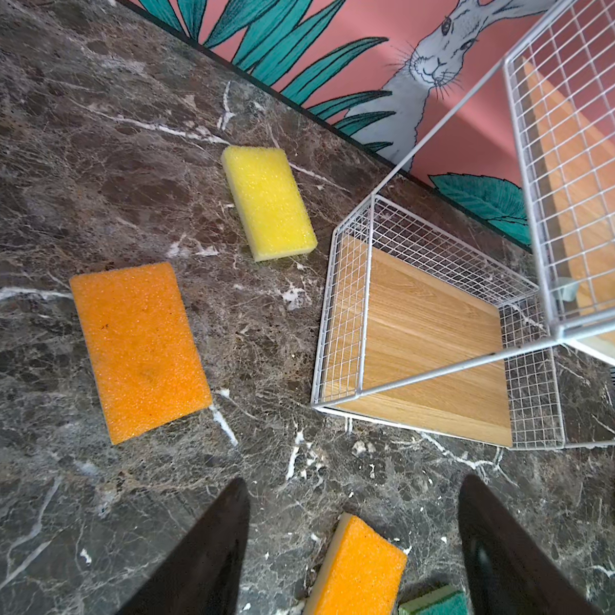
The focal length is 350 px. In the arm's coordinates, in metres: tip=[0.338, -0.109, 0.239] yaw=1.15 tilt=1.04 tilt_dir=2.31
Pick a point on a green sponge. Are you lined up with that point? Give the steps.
Green sponge: pixel (438, 596)
Where the gripper would land if it went straight down: (188, 480)
Error right in the image ≈ 0.242 m
Error up in the image ≈ -0.098 m
Image right, in the arm's axes = (cos(yaw), sin(yaw)) = (cos(1.15), sin(1.15)) = (0.408, 0.913)
Image up, in the arm's axes = (-sin(yaw), cos(yaw)) = (-0.913, 0.408)
Move = error right · image right + error up · image up = 0.242 · (0.408, 0.913) + (-0.098) · (-0.913, 0.408) = (0.188, 0.181) m
Goal = tip + move = (0.338, -0.109) + (0.188, 0.181) = (0.526, 0.072) m
Length of the move = √(0.188² + 0.181²) = 0.261 m
Lined up (within 0.02 m)? 0.261 ≥ 0.02, so no
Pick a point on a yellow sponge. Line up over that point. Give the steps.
Yellow sponge: pixel (281, 236)
Where the gripper would land if it went straight down: (188, 480)
Error right in the image ≈ 0.045 m
Error up in the image ≈ 0.212 m
Image right, in the arm's axes = (cos(yaw), sin(yaw)) = (cos(1.15), sin(1.15)) = (0.408, 0.913)
Image up, in the arm's axes = (-sin(yaw), cos(yaw)) = (-0.913, 0.408)
Move = error right · image right + error up · image up = 0.045 · (0.408, 0.913) + 0.212 · (-0.913, 0.408) = (-0.175, 0.128) m
Goal = tip + move = (0.338, -0.109) + (-0.175, 0.128) = (0.163, 0.019) m
Length of the move = √((-0.175)² + 0.128²) = 0.217 m
Already lined up (within 0.02 m)? 0.217 ≥ 0.02, so no
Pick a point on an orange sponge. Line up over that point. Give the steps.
Orange sponge: pixel (151, 381)
Where the gripper would land if it went straight down: (188, 480)
Error right in the image ≈ -0.040 m
Error up in the image ≈ 0.063 m
Image right, in the arm's axes = (cos(yaw), sin(yaw)) = (cos(1.15), sin(1.15)) = (0.408, 0.913)
Image up, in the arm's axes = (-sin(yaw), cos(yaw)) = (-0.913, 0.408)
Move = error right · image right + error up · image up = -0.040 · (0.408, 0.913) + 0.063 · (-0.913, 0.408) = (-0.074, -0.011) m
Goal = tip + move = (0.338, -0.109) + (-0.074, -0.011) = (0.264, -0.120) m
Length of the move = √((-0.074)² + (-0.011)²) = 0.075 m
Already lined up (within 0.02 m)? 0.075 ≥ 0.02, so no
